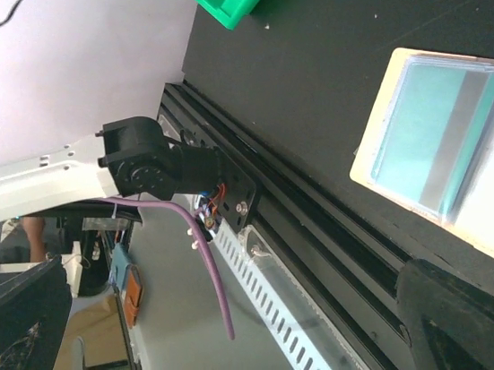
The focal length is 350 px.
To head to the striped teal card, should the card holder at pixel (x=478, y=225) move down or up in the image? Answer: Up.
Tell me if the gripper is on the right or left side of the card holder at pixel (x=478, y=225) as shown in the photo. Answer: Left.
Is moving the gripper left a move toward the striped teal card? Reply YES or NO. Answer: NO.
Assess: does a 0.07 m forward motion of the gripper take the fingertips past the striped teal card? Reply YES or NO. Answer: NO.
